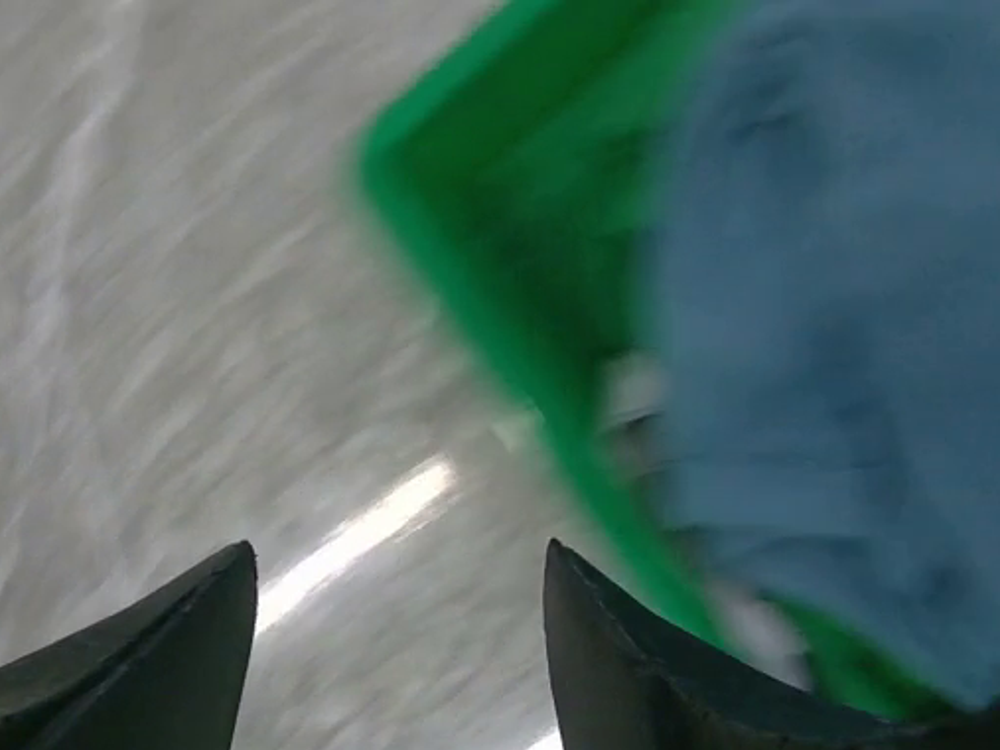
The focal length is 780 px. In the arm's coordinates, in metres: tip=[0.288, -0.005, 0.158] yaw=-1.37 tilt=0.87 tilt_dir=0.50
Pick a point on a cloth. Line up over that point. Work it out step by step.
Cloth: at (849, 235)
Where the gripper would land: (547, 498)
Error right in the picture ≈ 0.090 m
Error up in the picture ≈ 0.075 m
Picture right, in the arm's axes = (cos(yaw), sin(yaw)) = (cos(-1.37), sin(-1.37)) = (0.199, -0.980)
Picture up, in the arm's axes = (-sin(yaw), cos(yaw)) = (0.980, 0.199)
Move = error right × picture right + error up × picture up = 0.090 × (0.199, -0.980) + 0.075 × (0.980, 0.199) = (0.091, -0.073) m
New position = tip + move = (0.288, -0.005) + (0.091, -0.073) = (0.379, -0.078) m
Length of the move = √(0.091² + (-0.073)²) = 0.117 m
Lined up to begin with (within 0.02 m)? 0.117 ≥ 0.02, so no
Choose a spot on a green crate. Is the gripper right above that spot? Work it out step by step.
Green crate: at (507, 168)
Where the gripper would land: (547, 498)
Error right in the picture ≈ -0.010 m
Error up in the picture ≈ 0.115 m
Picture right, in the arm's axes = (cos(yaw), sin(yaw)) = (cos(-1.37), sin(-1.37)) = (0.199, -0.980)
Picture up, in the arm's axes = (-sin(yaw), cos(yaw)) = (0.980, 0.199)
Move = error right × picture right + error up × picture up = -0.010 × (0.199, -0.980) + 0.115 × (0.980, 0.199) = (0.111, 0.033) m
New position = tip + move = (0.288, -0.005) + (0.111, 0.033) = (0.399, 0.028) m
Length of the move = √(0.111² + 0.033²) = 0.116 m
Lined up (within 0.02 m)? 0.116 ≥ 0.02, so no
